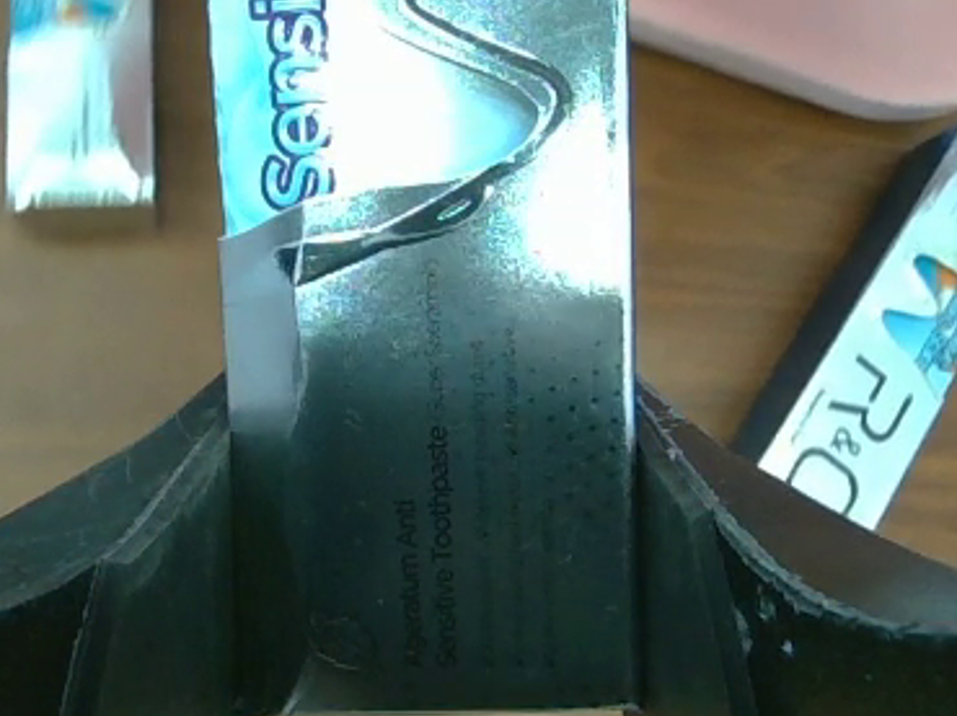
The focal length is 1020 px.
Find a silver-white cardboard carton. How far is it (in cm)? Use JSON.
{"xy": [409, 16], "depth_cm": 10.9}
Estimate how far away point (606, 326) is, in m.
0.110
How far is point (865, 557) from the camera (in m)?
0.078
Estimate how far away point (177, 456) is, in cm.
10.7
